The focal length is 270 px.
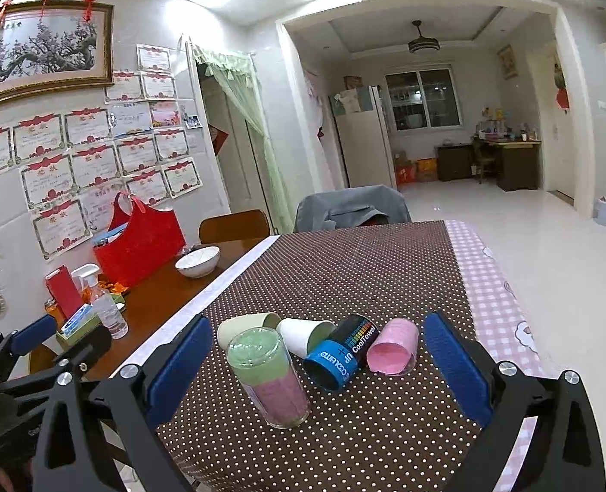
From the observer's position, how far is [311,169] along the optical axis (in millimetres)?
2498

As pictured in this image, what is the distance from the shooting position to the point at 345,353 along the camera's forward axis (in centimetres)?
32.5

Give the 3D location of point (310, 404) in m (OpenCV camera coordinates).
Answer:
(0.007, 0.214, 0.315)

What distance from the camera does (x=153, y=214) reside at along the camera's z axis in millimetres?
1014

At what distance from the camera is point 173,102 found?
1.333 metres

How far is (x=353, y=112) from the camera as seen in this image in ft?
11.435

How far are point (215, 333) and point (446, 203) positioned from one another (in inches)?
131.40

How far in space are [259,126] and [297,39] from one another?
57.35 inches

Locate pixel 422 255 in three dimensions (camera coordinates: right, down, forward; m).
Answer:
(0.294, 0.025, 0.614)

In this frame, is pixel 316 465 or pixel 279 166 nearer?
pixel 316 465

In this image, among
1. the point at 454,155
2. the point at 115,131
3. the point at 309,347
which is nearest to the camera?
the point at 309,347

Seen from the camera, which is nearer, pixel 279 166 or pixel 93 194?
pixel 93 194

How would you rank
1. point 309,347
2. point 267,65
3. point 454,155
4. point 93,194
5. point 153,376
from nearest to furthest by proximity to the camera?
point 153,376
point 309,347
point 93,194
point 267,65
point 454,155

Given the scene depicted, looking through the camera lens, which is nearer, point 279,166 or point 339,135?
point 279,166

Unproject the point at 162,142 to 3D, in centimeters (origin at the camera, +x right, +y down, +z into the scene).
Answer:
(-81.0, -58.3, 129.0)

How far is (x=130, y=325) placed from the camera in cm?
61.8

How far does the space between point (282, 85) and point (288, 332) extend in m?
2.499

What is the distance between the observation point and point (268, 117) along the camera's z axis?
237.6 cm

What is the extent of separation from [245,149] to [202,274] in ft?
6.426

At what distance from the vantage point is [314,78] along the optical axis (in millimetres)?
2932

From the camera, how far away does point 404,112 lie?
13.954ft

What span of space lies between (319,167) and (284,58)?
3.898 ft

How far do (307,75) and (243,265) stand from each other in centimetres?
277.0
